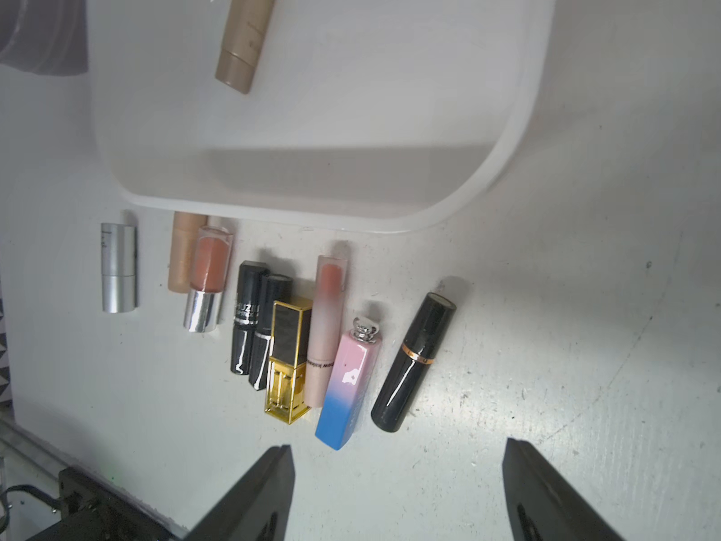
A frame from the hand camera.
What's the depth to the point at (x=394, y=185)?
~17.7 cm

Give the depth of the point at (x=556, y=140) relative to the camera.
~14.2 cm

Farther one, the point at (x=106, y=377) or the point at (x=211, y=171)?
The point at (x=106, y=377)

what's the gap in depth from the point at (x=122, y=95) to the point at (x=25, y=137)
~16.2 cm

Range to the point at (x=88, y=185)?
~31.7 cm

